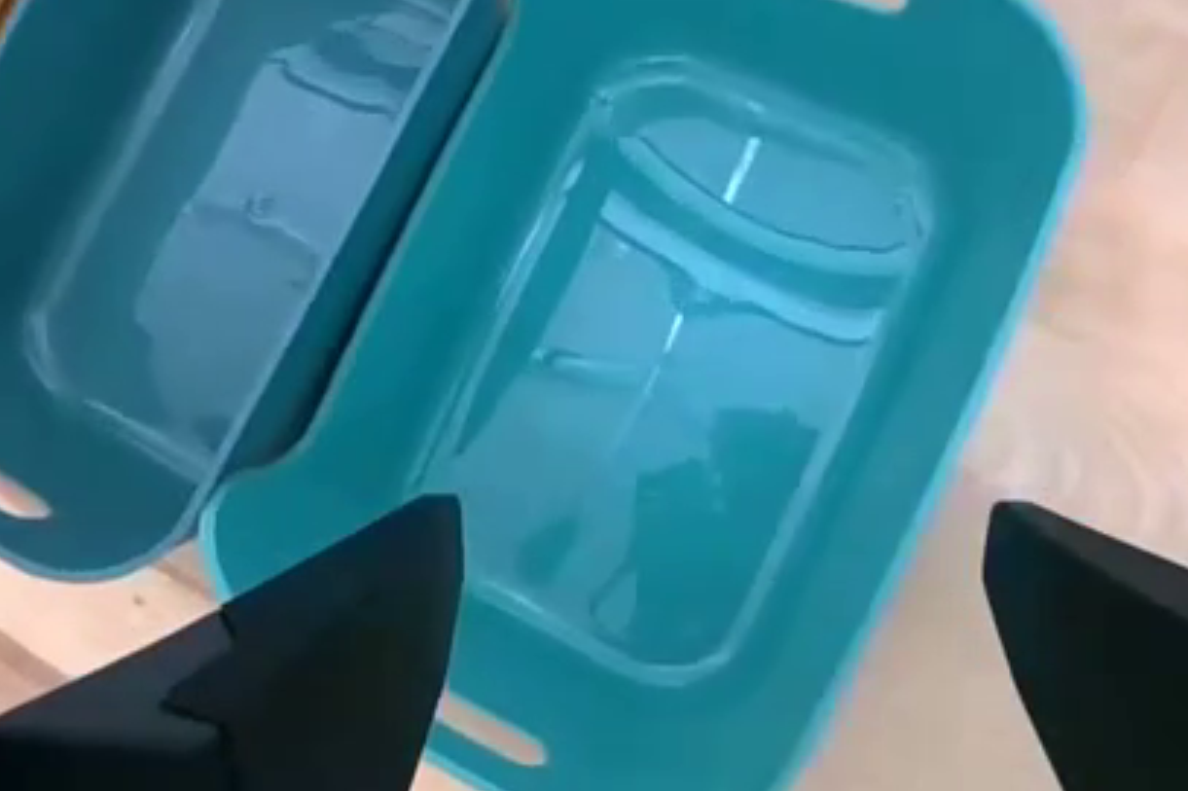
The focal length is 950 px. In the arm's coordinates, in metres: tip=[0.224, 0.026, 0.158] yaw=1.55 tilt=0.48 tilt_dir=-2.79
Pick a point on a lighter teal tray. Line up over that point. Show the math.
Lighter teal tray: at (722, 334)
Going straight down, the gripper lands at: (783, 477)
Gap right in the image ≈ -0.018 m
Gap up in the image ≈ 0.042 m
Image right, in the arm's axes = (cos(yaw), sin(yaw)) = (cos(1.55), sin(1.55)) = (0.021, 1.000)
Image up, in the arm's axes = (-sin(yaw), cos(yaw)) = (-1.000, 0.021)
Move = gap right × image right + gap up × image up = -0.018 × (0.021, 1.000) + 0.042 × (-1.000, 0.021) = (-0.042, -0.017) m
New position = tip + move = (0.224, 0.026) + (-0.042, -0.017) = (0.182, 0.009) m
Length of the move = √((-0.042)² + (-0.017)²) = 0.045 m
Already lined up (within 0.02 m)? 0.045 ≥ 0.02, so no
